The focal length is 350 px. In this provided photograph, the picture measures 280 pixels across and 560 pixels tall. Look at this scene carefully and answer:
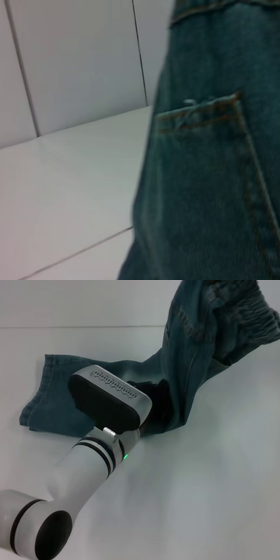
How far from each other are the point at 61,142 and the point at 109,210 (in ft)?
1.33

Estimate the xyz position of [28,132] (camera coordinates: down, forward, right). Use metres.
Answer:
(-0.018, 0.890, -0.279)

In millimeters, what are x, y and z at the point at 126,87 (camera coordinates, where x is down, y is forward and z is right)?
(-152, 1030, -38)

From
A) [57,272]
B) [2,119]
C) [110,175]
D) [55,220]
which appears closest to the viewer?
[57,272]

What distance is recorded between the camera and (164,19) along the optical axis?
0.95m

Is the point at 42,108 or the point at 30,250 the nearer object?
the point at 30,250

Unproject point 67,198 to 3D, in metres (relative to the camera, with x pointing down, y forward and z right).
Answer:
(0.084, 0.509, -0.104)

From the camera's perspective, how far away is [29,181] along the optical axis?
0.60 m

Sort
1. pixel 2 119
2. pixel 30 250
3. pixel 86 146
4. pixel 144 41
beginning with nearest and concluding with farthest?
1. pixel 30 250
2. pixel 86 146
3. pixel 2 119
4. pixel 144 41

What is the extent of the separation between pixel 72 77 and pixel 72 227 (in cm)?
57.7

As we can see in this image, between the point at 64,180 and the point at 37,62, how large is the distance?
410 mm

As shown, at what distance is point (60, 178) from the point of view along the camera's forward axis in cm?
59.1

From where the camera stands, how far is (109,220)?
42.6cm

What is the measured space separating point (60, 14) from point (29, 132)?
0.30m

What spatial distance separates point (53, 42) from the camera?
2.911 feet

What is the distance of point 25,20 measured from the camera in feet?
2.77

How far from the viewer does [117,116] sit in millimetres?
990

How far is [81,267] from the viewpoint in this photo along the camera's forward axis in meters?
0.35

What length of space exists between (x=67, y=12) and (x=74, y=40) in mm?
67

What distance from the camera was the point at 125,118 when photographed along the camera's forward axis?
95.5 centimetres

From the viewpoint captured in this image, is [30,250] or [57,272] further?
[30,250]

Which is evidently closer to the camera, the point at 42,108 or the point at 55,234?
the point at 55,234

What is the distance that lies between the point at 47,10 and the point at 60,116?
10.31 inches
